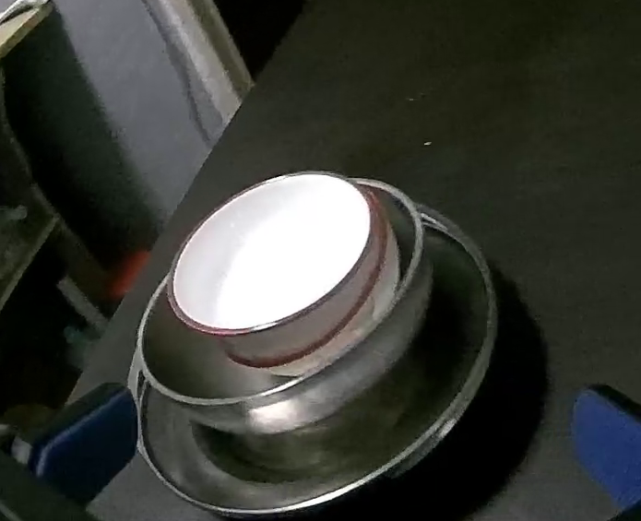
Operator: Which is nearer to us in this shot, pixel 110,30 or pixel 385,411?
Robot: pixel 385,411
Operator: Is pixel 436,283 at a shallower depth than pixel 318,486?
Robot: no
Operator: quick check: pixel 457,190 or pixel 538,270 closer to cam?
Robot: pixel 538,270
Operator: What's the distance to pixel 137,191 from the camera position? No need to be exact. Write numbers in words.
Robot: one hundred thirty-three centimetres
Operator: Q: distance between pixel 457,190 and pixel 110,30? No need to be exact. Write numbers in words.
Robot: eighty-eight centimetres
